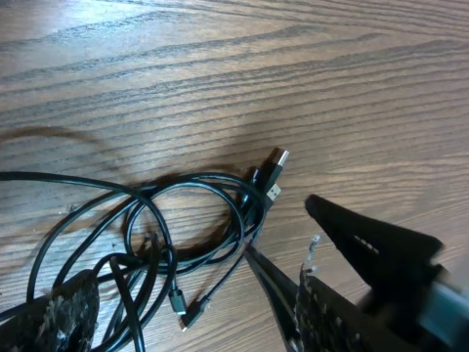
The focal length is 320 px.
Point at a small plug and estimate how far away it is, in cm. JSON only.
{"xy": [195, 309], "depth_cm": 29.3}
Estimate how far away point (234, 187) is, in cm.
25.3
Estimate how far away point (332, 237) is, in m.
0.220
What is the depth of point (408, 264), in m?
0.179
